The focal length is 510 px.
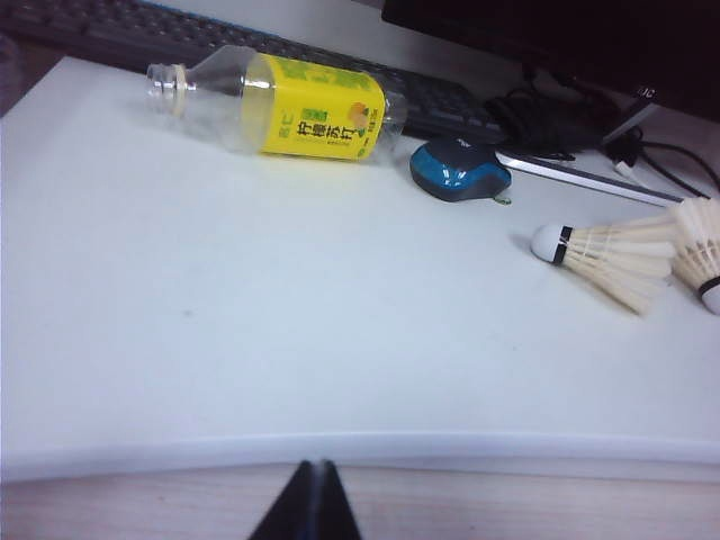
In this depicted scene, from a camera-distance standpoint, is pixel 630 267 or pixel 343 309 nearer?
pixel 343 309

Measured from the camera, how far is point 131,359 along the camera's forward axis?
19.8cm

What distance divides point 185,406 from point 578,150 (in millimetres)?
546

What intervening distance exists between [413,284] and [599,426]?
119 mm

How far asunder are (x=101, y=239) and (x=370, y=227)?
15.4 cm

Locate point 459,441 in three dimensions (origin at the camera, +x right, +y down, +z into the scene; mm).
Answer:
(39, 73, 221)

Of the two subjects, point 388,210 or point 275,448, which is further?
point 388,210

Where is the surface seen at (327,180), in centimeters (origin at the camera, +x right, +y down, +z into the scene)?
(-2.9, -6.4, 36.1)

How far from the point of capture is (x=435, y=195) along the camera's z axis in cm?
39.0

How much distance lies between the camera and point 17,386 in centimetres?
17.5

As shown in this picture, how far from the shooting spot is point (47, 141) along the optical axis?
0.292m

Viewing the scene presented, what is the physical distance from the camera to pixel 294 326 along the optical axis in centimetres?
23.8

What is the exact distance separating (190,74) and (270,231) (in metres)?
0.119

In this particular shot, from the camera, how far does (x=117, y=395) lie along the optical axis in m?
0.184

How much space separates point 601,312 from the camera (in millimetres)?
336

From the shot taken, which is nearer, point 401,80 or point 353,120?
point 353,120

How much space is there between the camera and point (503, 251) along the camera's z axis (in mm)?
360

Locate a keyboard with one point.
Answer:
[321,59]
